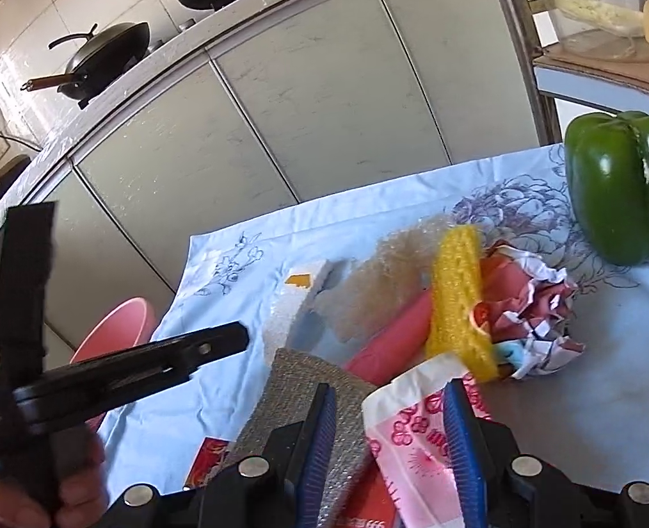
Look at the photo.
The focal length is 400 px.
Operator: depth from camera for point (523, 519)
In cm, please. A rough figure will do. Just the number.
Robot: 6
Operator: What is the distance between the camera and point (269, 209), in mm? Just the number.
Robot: 944
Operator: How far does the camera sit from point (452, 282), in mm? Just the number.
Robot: 177
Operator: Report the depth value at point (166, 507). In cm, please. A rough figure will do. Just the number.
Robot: 7
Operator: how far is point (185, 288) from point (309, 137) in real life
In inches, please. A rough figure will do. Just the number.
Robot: 22
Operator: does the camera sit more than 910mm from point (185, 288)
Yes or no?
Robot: No.
